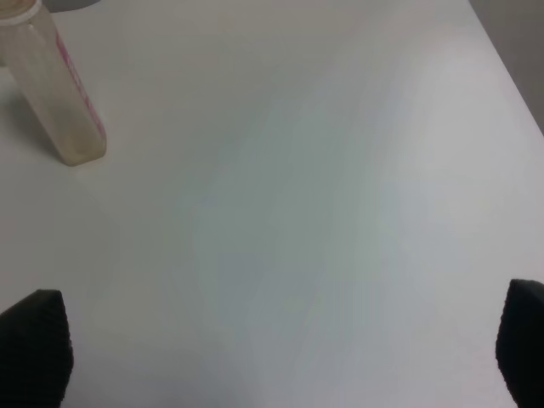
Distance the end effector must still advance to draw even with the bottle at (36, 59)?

Around 26.7cm to go.

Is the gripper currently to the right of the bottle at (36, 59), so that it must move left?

yes

